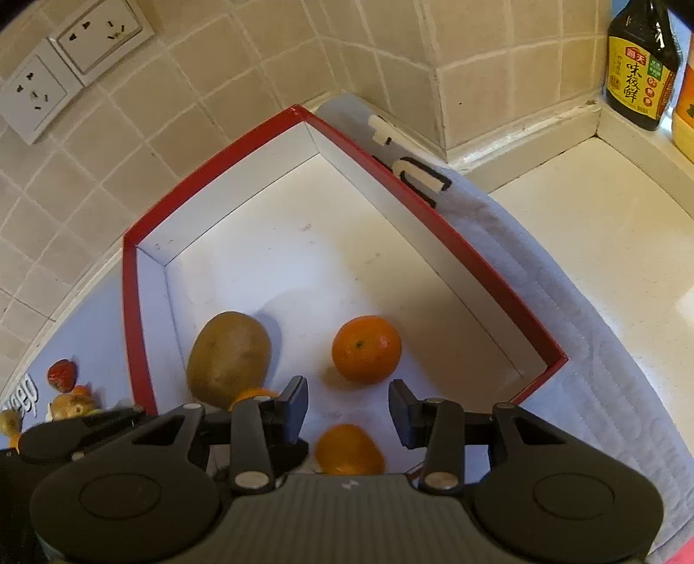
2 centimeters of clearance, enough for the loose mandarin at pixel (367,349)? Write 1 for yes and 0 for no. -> 0
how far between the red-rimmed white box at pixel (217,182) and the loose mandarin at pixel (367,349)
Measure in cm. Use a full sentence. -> The segment joining the red-rimmed white box at pixel (217,182) and the loose mandarin at pixel (367,349) has a length of 22.7 centimeters.
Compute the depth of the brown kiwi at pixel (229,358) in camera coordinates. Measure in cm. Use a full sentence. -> The brown kiwi at pixel (229,358) sits 19.1 centimeters from the camera.
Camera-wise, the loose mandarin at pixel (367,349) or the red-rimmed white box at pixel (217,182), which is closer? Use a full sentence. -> For the loose mandarin at pixel (367,349) versus the red-rimmed white box at pixel (217,182), closer to the camera is the loose mandarin.
